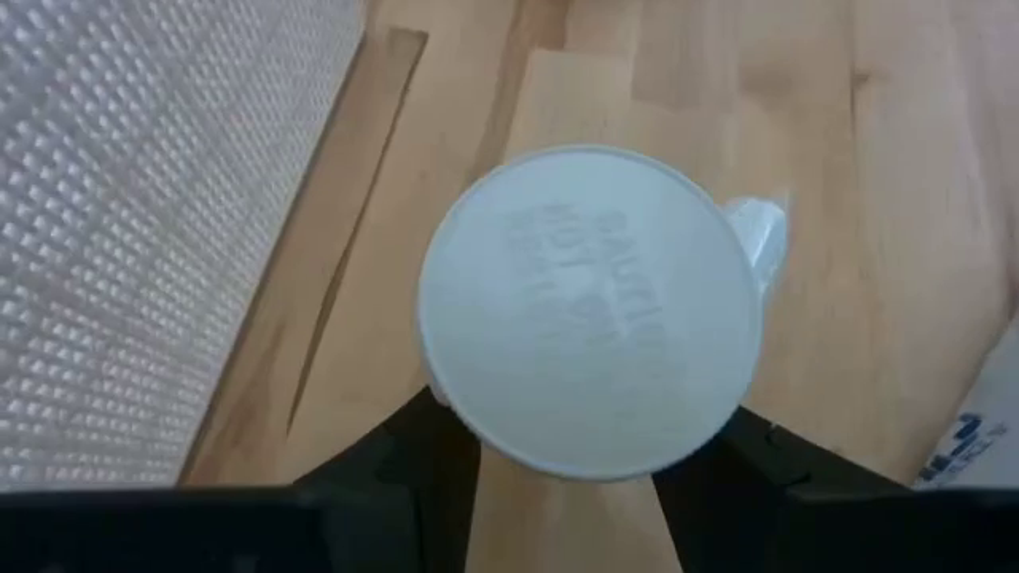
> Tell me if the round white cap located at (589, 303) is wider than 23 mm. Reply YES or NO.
YES
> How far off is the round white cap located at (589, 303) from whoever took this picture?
6.8 cm
